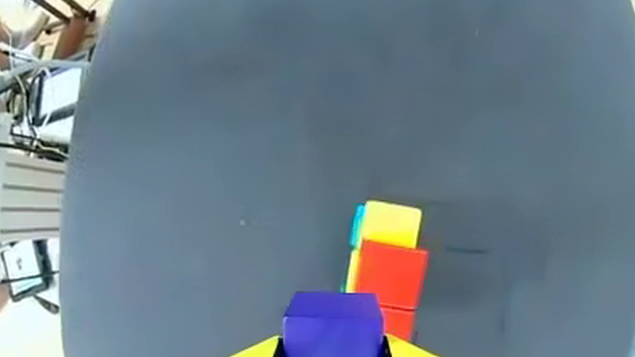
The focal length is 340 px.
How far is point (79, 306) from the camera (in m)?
0.276
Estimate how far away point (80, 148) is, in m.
0.274
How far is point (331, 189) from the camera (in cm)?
27.4
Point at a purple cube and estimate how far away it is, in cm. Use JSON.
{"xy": [331, 333], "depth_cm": 8.9}
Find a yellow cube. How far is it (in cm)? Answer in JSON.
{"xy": [392, 224], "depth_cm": 18.6}
